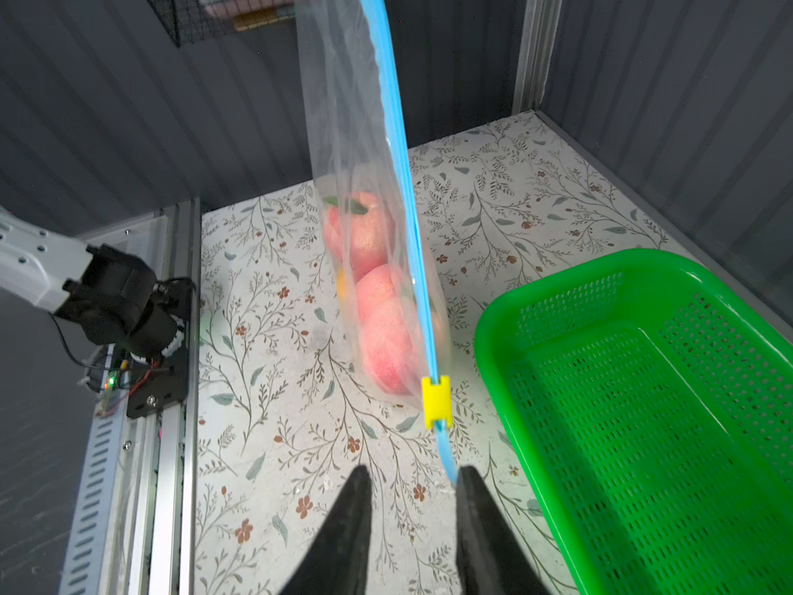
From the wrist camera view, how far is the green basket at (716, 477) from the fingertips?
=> 39.5 cm from the fingertips.
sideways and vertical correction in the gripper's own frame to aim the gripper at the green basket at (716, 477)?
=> You'd move 29.3 cm to the right and 21.0 cm down.
